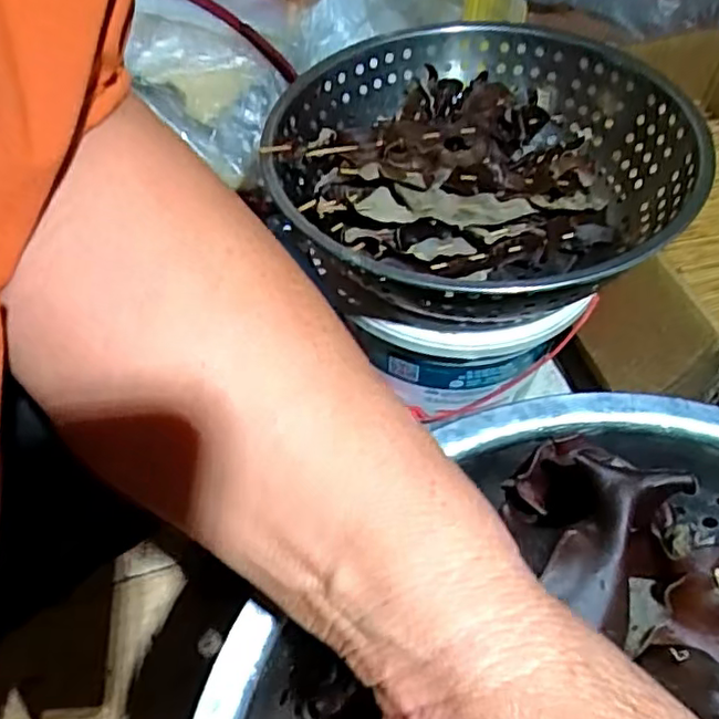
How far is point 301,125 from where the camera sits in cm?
59.7

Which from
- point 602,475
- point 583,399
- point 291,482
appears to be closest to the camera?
point 291,482

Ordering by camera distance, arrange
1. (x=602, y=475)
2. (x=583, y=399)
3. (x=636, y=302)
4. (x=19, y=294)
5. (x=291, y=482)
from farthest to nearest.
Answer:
(x=636, y=302), (x=583, y=399), (x=602, y=475), (x=19, y=294), (x=291, y=482)

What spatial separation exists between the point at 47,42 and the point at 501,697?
0.619 feet

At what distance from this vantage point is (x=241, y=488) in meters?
0.185

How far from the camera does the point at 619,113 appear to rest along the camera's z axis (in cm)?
58.7

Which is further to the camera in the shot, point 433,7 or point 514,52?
point 433,7

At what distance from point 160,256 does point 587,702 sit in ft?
0.512

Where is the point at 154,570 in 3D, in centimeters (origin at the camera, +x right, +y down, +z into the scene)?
(-20.1, 20.6, 67.8)

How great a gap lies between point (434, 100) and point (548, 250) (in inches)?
6.47

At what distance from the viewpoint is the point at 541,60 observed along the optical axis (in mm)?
617

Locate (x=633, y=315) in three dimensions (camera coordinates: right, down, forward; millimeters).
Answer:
(230, -37, 574)

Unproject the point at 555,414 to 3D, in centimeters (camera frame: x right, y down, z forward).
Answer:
(9.3, 2.6, 32.3)

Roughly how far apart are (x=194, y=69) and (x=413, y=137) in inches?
12.02

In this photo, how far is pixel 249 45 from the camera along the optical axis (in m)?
0.736

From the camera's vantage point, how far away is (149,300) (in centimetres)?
19.5

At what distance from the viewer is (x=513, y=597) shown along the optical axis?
158 mm

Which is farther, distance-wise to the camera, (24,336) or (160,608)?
(160,608)

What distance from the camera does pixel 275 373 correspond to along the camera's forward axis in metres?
0.188

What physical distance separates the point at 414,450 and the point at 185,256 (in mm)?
86

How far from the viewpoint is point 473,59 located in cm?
62.6

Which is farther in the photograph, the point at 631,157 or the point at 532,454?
the point at 631,157

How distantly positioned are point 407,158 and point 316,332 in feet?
1.188
